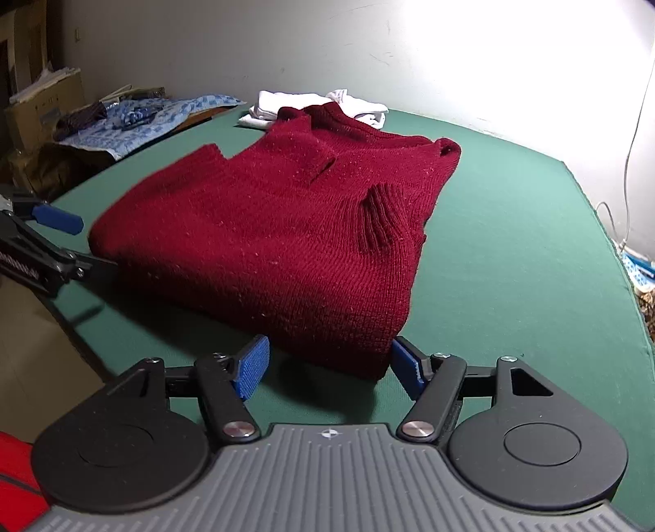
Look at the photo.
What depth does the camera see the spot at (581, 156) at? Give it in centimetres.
Somewhere near 51.5 cm.
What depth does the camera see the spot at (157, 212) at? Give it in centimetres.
Somewhere near 21.7 cm.
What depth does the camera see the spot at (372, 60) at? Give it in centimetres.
Somewhere near 62.7 cm.
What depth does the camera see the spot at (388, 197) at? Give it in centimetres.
Somewhere near 22.5 cm.
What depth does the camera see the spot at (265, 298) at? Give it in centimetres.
Somewhere near 16.0 cm.
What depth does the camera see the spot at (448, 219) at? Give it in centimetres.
Somewhere near 30.0 cm.
